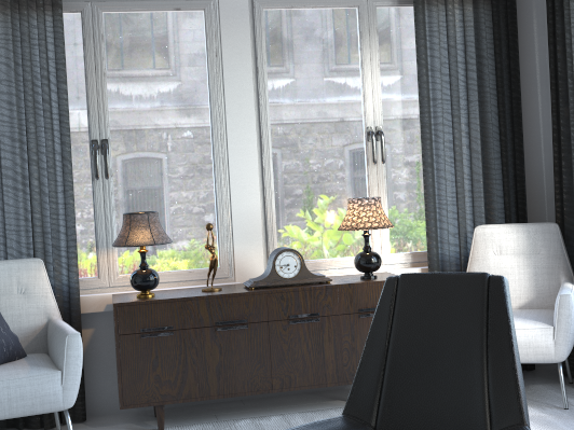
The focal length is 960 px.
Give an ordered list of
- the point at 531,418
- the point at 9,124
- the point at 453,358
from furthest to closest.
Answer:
the point at 9,124 > the point at 531,418 > the point at 453,358

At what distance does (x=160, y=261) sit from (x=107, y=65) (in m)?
1.02

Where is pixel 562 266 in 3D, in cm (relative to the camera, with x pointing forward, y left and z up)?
(479, -139, -26)

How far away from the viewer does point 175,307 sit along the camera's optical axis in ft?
14.3

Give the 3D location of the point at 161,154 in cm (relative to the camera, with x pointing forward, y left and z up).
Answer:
(486, 63, 31)

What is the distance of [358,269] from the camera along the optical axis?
4.66 metres

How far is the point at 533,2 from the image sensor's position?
17.0ft

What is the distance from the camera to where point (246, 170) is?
492cm

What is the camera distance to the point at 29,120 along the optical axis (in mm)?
4547

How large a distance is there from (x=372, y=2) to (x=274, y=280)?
5.23 ft

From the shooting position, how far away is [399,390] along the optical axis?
2771 millimetres

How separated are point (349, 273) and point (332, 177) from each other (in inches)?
20.1

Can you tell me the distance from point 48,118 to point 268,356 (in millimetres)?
1544

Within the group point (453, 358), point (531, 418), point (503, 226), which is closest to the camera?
point (453, 358)

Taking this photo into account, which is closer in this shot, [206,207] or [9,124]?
[9,124]

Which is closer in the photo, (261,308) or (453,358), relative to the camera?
(453,358)

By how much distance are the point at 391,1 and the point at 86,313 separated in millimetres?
2244

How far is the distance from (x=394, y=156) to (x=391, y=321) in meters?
2.34

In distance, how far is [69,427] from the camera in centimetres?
405

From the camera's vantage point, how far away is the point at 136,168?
4834mm

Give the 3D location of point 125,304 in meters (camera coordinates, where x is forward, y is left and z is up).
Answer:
(4.34, 0.72, -0.40)

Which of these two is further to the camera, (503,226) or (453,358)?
(503,226)

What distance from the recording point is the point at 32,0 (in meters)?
4.60
